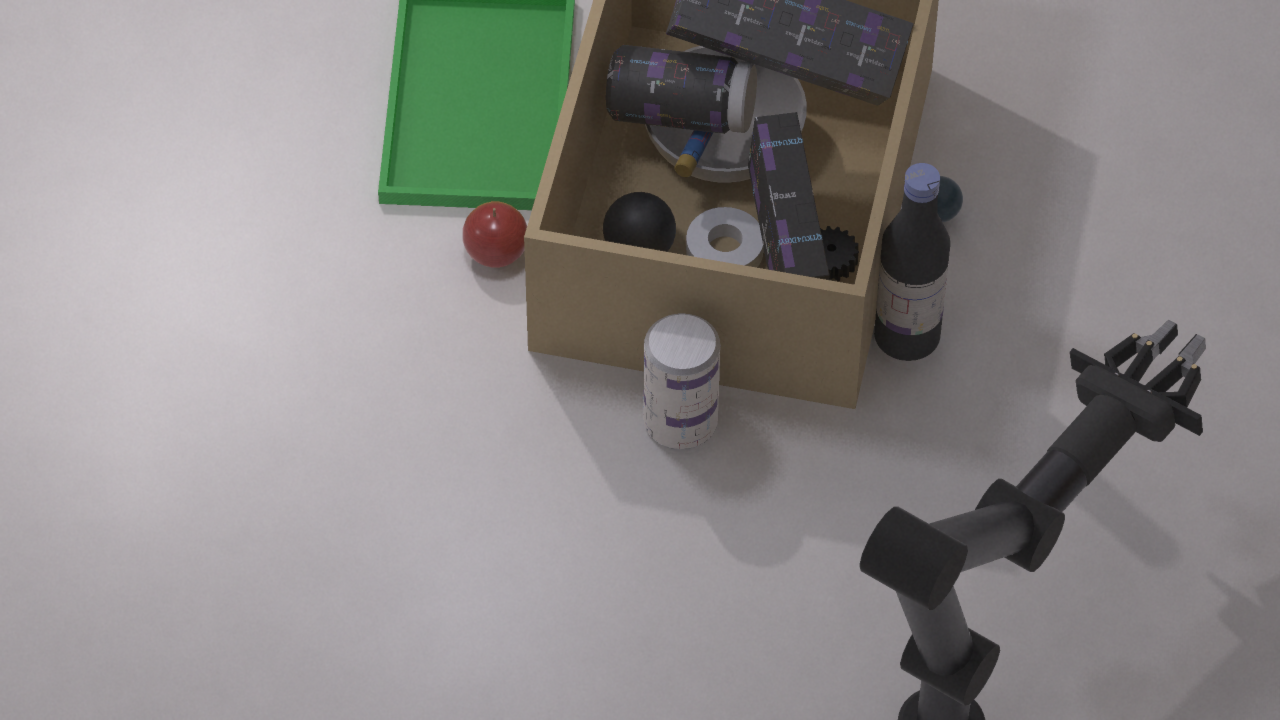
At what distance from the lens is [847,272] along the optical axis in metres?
3.704

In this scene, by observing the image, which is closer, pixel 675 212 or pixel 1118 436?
pixel 1118 436

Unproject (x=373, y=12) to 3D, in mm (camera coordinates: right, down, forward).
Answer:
(-255, -333, 3896)

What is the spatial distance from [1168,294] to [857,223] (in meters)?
0.292

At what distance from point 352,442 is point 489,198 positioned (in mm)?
286

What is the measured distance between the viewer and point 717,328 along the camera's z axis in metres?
3.576

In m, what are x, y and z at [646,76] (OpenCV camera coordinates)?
(0.006, -0.257, 3.690)

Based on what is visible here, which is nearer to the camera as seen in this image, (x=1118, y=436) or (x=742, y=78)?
(x=1118, y=436)

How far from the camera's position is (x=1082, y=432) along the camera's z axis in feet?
11.198

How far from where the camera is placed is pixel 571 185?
12.067 ft

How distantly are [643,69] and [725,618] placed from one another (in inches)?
20.72

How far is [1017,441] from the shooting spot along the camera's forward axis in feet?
11.848

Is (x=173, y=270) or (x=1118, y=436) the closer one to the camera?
(x=1118, y=436)

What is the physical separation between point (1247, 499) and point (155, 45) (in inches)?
44.09

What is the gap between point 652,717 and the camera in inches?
135.70

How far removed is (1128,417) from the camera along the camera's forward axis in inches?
134.92

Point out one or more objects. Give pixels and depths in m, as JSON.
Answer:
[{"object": "jar", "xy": [681, 89], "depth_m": 3.684}, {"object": "ball", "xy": [640, 222], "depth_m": 3.669}]

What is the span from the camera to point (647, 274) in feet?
11.592
